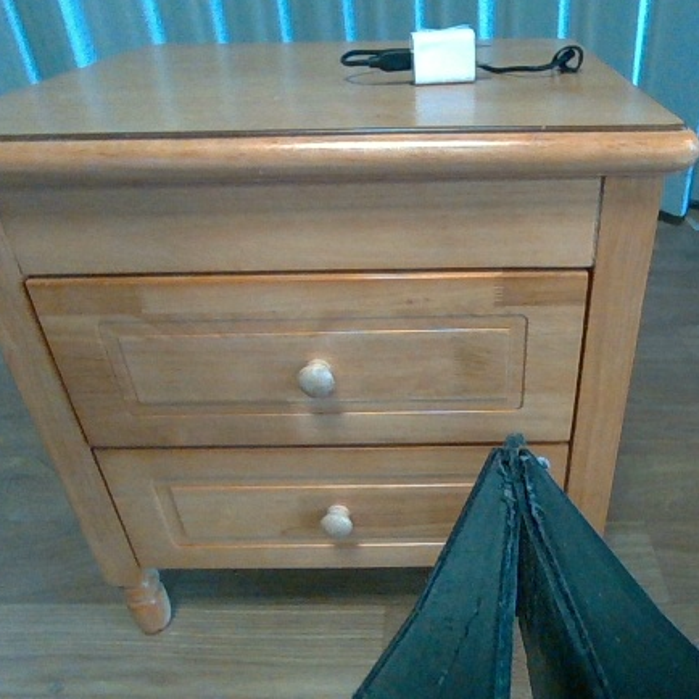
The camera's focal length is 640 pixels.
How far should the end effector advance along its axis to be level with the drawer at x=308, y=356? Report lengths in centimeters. 30.1 cm
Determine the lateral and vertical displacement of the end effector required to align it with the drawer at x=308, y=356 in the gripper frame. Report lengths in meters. left 0.103 m / down 0.178 m
